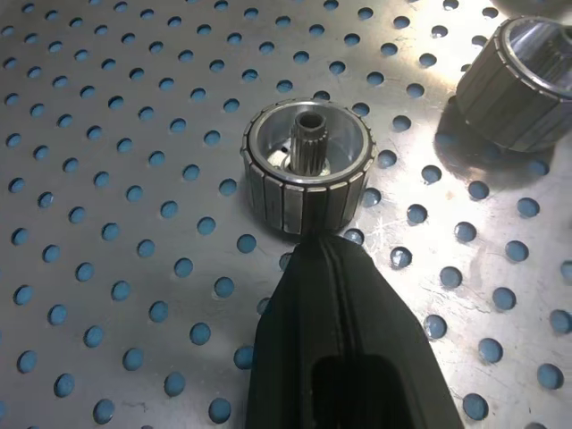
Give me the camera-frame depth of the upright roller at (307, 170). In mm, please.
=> Approx. 104 millimeters
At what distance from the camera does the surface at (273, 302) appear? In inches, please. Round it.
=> Approx. 3 inches
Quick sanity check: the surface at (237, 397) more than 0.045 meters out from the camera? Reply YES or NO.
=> YES
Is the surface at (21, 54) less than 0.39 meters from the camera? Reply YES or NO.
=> YES
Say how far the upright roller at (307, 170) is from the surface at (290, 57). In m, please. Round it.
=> Approx. 0.06 meters
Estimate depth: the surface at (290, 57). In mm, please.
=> Approx. 140 millimeters
